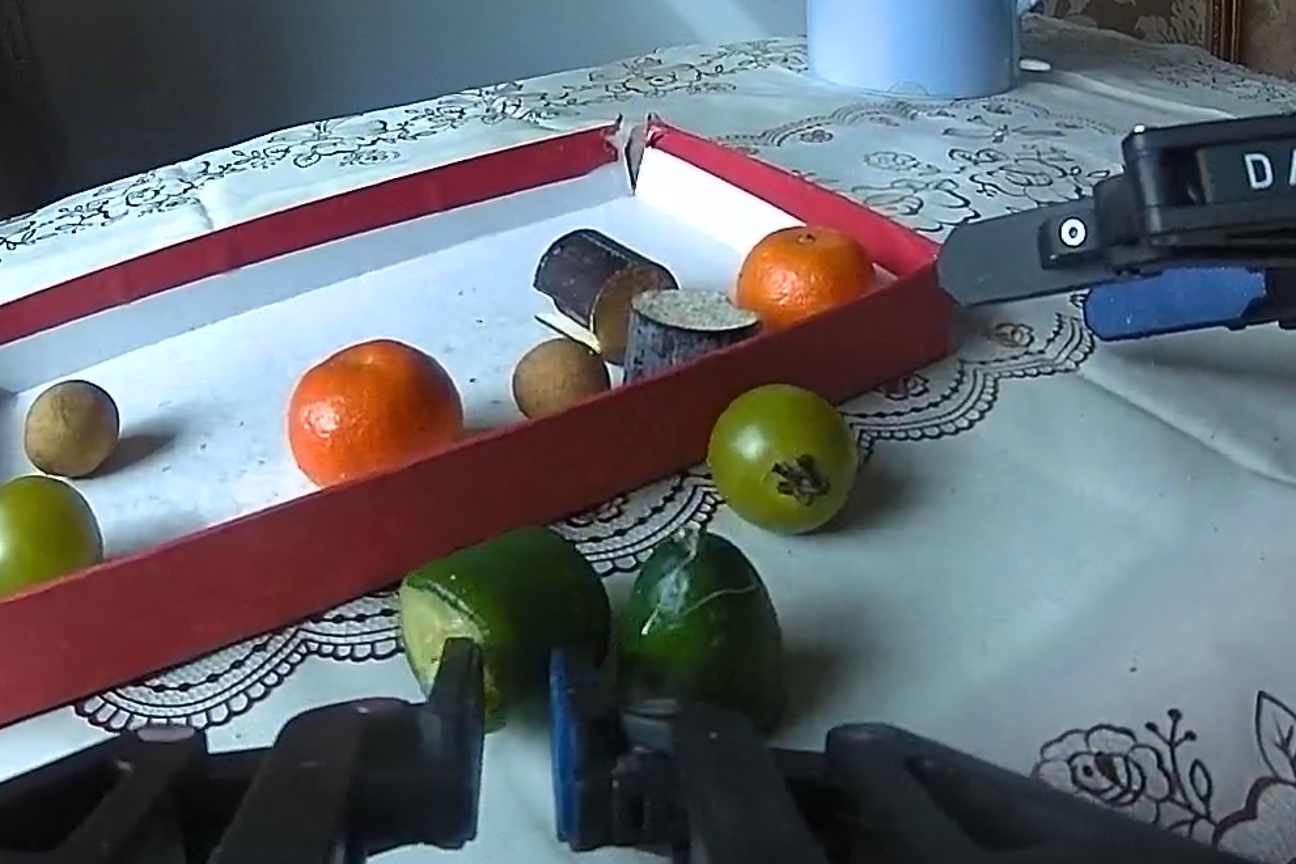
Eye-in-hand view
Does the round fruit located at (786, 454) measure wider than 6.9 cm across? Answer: Nope.
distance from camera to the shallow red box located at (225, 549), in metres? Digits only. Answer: 0.194
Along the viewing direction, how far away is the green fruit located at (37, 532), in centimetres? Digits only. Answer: 20.6
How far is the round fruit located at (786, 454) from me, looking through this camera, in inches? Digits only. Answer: 8.2
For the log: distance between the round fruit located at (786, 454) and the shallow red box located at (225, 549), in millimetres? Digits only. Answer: 121
